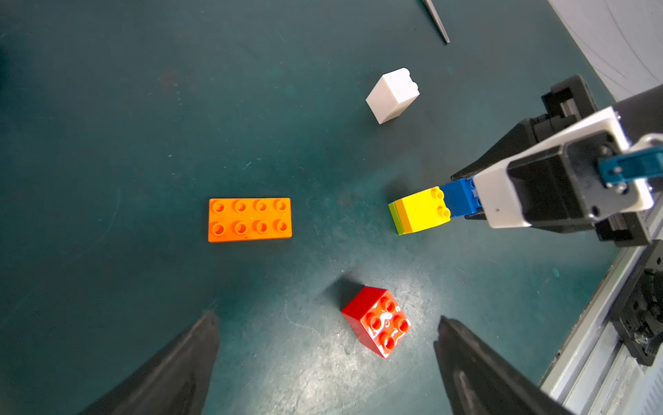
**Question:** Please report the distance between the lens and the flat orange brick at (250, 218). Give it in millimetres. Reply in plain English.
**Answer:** Its depth is about 186 millimetres.

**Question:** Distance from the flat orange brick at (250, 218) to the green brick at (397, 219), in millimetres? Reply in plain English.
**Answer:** I get 136 millimetres.

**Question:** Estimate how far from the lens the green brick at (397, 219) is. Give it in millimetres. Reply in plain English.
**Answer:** The depth is 226 millimetres.

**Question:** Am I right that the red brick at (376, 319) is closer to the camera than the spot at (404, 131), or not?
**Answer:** yep

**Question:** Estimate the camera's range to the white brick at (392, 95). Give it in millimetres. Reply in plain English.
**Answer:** That's 230 millimetres.

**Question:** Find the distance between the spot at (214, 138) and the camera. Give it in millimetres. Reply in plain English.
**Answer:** The depth is 201 millimetres.

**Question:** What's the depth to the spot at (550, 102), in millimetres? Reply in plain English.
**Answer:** Its depth is about 160 millimetres.

